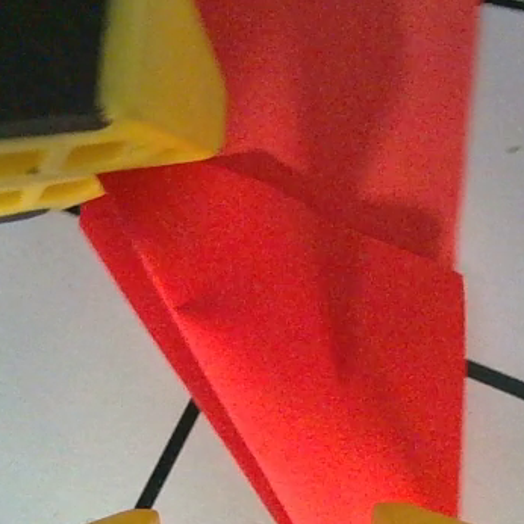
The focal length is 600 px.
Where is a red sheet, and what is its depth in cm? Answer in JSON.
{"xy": [329, 429], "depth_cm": 13.1}
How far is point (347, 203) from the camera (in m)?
0.15
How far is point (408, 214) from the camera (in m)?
0.15
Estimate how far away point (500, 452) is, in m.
0.13
